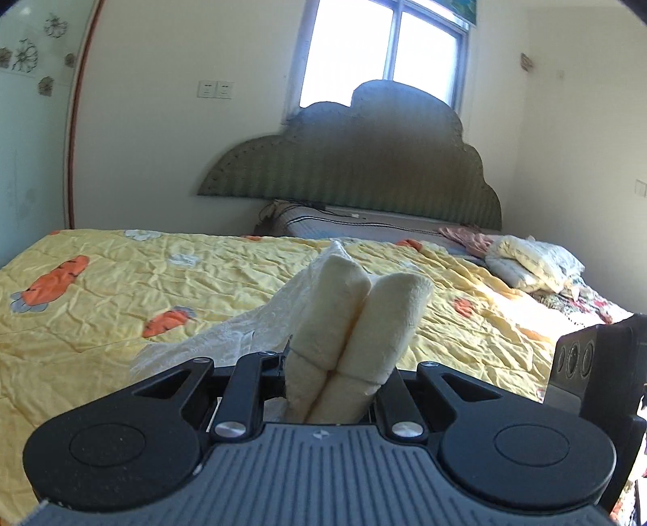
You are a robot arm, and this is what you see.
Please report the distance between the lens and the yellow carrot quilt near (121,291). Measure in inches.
17 inches
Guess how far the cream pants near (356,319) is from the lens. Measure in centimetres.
8 centimetres
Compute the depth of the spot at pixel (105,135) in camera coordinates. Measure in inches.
42 inches
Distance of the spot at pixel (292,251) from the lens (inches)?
30 inches
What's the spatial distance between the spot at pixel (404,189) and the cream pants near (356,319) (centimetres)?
171 centimetres
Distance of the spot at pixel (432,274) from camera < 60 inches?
yes
